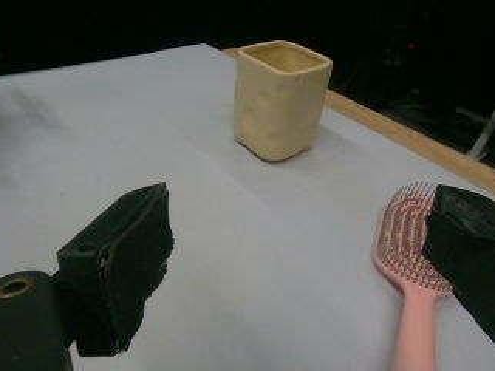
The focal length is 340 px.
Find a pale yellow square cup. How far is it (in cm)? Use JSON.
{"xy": [268, 71], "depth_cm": 32.7}
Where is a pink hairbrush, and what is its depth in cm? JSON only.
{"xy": [402, 263], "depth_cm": 28.3}
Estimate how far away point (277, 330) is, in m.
0.240
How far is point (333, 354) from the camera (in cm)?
23.0
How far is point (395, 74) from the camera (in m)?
1.867
